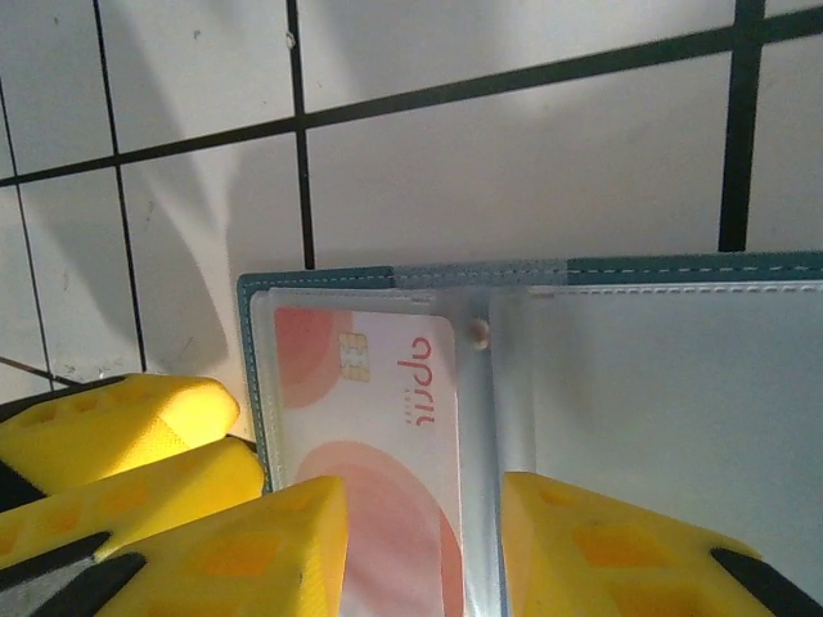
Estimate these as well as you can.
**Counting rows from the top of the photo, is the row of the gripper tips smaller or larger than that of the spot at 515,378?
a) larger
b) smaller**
a

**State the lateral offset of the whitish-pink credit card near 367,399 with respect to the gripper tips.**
Left: 0.013 m

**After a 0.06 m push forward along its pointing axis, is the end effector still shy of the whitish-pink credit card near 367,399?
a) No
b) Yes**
a

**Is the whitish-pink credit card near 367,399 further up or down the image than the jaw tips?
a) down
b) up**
b

